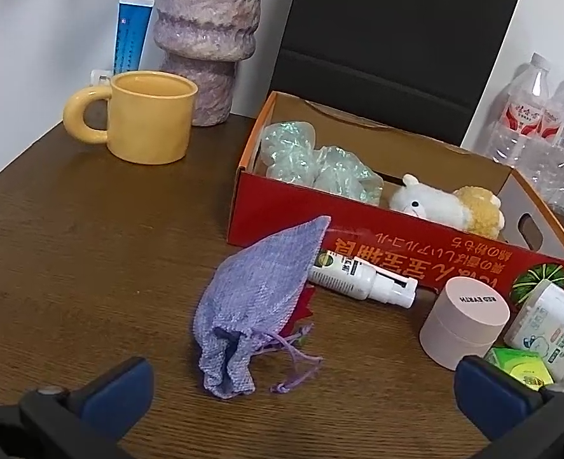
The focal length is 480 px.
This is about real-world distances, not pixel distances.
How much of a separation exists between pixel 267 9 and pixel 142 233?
15.75 inches

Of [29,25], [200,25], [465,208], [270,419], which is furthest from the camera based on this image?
[29,25]

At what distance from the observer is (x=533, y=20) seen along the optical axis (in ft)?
1.956

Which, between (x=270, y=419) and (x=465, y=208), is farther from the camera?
(x=465, y=208)

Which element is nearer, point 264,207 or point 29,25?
point 264,207

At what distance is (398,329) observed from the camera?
363mm

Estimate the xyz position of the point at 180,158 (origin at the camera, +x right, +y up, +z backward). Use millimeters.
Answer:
(-113, 79, -521)

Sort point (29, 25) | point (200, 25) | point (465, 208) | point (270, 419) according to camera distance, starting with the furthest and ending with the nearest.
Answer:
point (29, 25) > point (200, 25) > point (465, 208) > point (270, 419)

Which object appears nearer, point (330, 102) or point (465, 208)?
point (465, 208)

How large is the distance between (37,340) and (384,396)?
231 mm

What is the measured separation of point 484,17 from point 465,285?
0.351 m

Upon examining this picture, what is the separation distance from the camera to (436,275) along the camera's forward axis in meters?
0.402

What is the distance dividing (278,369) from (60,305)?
15.5cm

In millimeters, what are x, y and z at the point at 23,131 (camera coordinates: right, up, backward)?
(-456, 174, -738)

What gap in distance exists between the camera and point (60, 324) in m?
0.285

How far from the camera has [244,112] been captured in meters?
0.698

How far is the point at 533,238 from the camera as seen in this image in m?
0.487

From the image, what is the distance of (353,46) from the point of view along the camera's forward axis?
532mm

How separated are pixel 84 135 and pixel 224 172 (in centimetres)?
16.1

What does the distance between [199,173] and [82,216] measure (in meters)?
0.151

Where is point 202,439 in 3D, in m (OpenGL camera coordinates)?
(-0.045, -0.116, -0.244)

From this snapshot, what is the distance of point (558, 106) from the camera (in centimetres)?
63.0

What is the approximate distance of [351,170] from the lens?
0.490m
